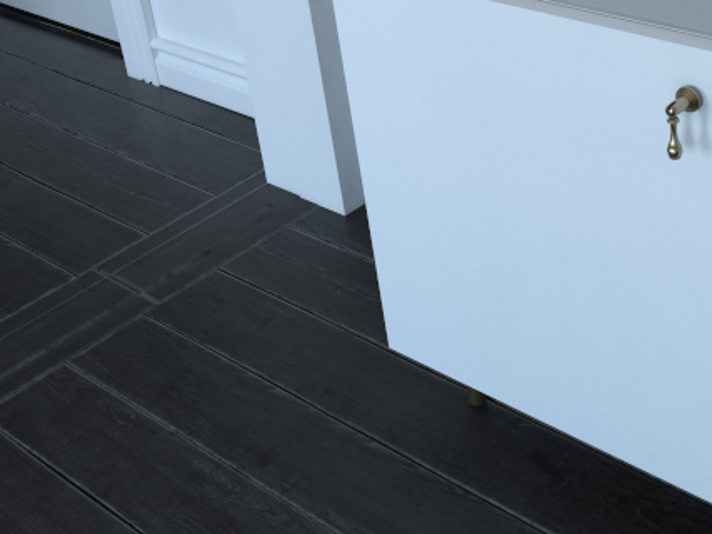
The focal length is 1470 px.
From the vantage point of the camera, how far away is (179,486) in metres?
2.19

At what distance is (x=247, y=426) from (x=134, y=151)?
1.02 meters

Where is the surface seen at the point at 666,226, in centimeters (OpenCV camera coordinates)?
(34, -5, 166)

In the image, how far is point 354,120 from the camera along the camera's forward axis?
1.99 m

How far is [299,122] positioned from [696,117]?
1271mm

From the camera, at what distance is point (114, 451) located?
2.27m

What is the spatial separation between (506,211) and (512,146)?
0.10m

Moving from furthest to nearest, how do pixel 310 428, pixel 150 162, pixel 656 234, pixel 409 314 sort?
pixel 150 162 > pixel 310 428 > pixel 409 314 > pixel 656 234

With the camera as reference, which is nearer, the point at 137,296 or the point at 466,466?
the point at 466,466

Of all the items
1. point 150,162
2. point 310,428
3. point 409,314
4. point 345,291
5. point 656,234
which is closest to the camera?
point 656,234

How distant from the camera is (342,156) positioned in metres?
2.72

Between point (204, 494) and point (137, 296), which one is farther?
point (137, 296)

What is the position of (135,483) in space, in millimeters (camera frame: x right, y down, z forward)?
(-328, 319, 2205)

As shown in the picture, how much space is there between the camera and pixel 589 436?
195 centimetres

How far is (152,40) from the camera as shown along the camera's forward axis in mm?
3331

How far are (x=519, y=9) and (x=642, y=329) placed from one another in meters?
0.41

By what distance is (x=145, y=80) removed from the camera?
135 inches

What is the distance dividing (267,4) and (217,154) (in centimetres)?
51

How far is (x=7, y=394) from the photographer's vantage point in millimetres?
2435

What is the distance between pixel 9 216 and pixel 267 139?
22.3 inches

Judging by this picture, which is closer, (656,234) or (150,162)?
(656,234)

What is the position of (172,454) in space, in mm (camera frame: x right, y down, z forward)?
(-279, 283, 2248)

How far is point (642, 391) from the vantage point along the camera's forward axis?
183 cm
